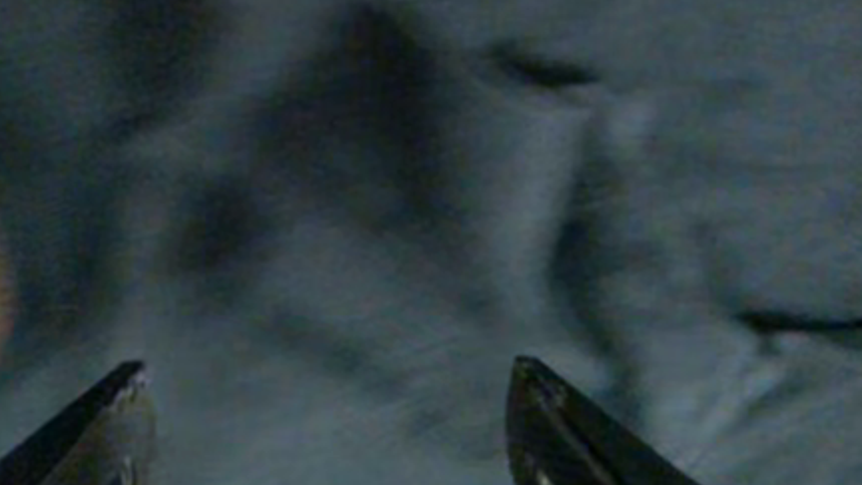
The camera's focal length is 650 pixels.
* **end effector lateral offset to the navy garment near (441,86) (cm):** 2.3 right
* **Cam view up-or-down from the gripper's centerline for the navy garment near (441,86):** up
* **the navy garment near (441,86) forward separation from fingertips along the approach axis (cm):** 6.1
